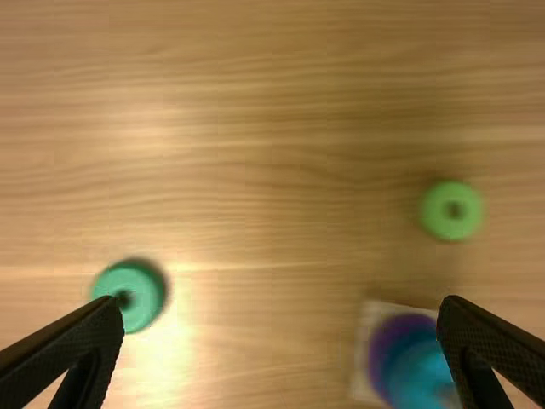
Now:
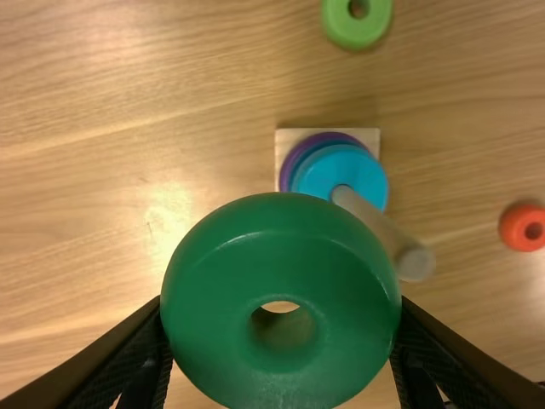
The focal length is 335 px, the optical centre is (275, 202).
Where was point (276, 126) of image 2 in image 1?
[362, 293]
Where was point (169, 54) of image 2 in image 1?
[280, 212]
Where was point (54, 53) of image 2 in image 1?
[179, 191]
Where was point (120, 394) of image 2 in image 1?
on the gripper
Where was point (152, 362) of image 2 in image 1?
on the gripper
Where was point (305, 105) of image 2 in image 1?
[392, 279]
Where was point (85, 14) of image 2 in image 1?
[217, 166]
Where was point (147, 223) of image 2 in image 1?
[216, 365]
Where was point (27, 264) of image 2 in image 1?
hidden
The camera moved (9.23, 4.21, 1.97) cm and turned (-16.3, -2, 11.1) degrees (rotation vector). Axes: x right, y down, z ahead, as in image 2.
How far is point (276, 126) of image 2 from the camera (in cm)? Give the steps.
In image 1: (362, 293)
Lens distortion: small
With the camera's turn undone = (362, 293) rotated by (16.3, 2, -11.1) degrees = (378, 177)
Shift in x = 378 - 276 = 102 px
Pixels from centre = 378 - 275 = 103 px
Depth = (focal length * move right - pixels from centre * move ahead) / shift = (335 * 9.23 - 103 * 1.97) / 102 = (3092.05 - 202.91) / 102 = 2889.14 / 102 = 28.3 cm
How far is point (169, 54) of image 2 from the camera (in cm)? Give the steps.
In image 1: (280, 212)
Lens distortion: small
With the camera's turn undone = (280, 212) rotated by (16.3, 2, -11.1) degrees = (284, 113)
Shift in x = 284 - 169 = 115 px
Pixels from centre = 284 - 275 = 9 px
Depth = (focal length * move right - pixels from centre * move ahead) / shift = (335 * 9.23 - 9 * 1.97) / 115 = (3092.05 - 17.73) / 115 = 3074.32 / 115 = 26.7 cm
